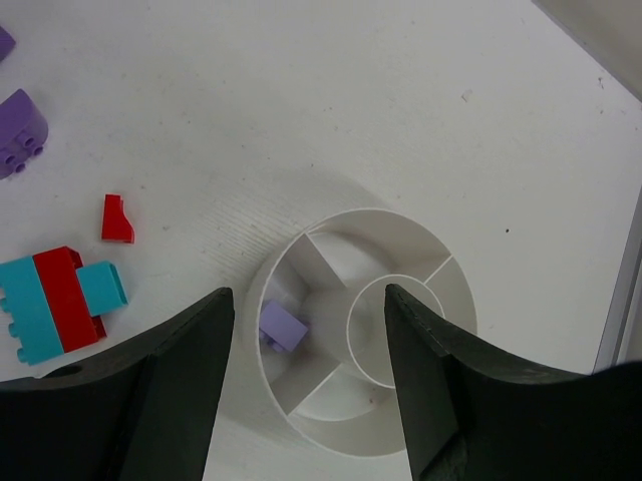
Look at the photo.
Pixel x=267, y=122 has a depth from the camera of 0.33 m.
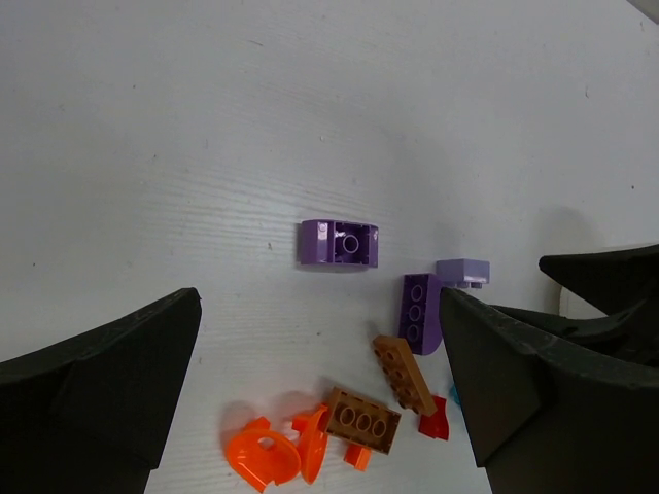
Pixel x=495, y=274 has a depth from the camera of 0.39 m.
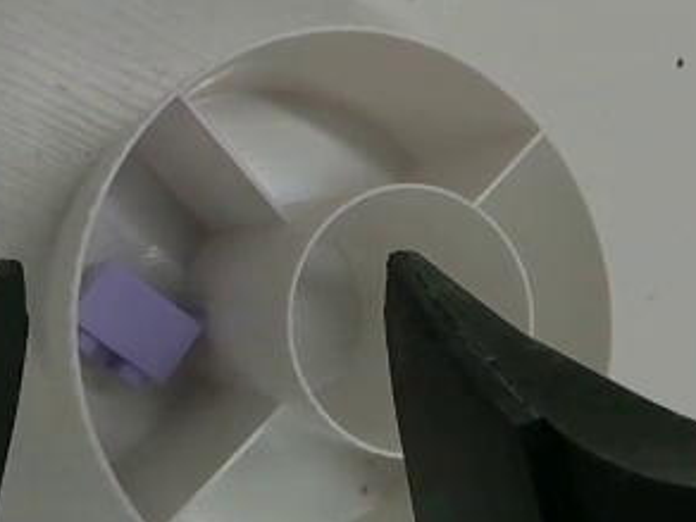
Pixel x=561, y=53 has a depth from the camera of 0.38 m.
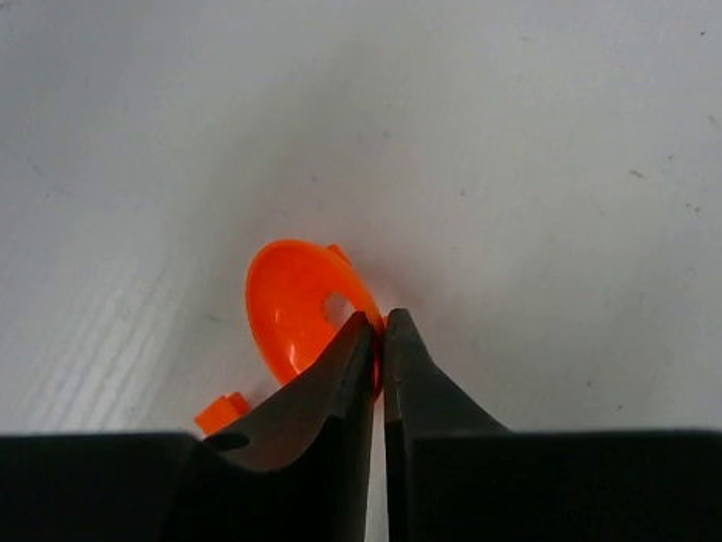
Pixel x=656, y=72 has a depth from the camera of 0.18 m.
